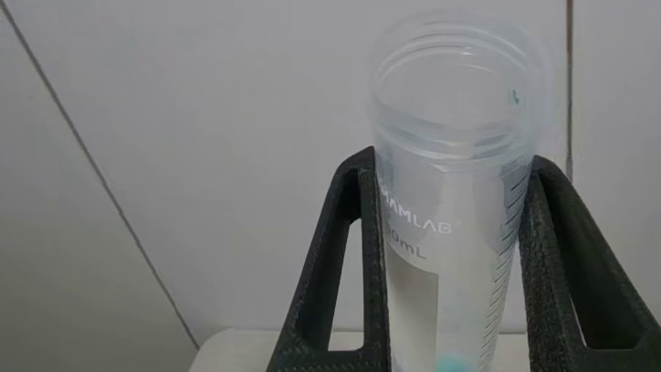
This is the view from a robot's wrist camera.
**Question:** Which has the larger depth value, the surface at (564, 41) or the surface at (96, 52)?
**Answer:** the surface at (96, 52)

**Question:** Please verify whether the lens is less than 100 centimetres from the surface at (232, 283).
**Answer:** yep

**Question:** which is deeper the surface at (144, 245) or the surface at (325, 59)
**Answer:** the surface at (144, 245)

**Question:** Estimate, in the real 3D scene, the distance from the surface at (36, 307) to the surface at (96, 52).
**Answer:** 41.1 centimetres

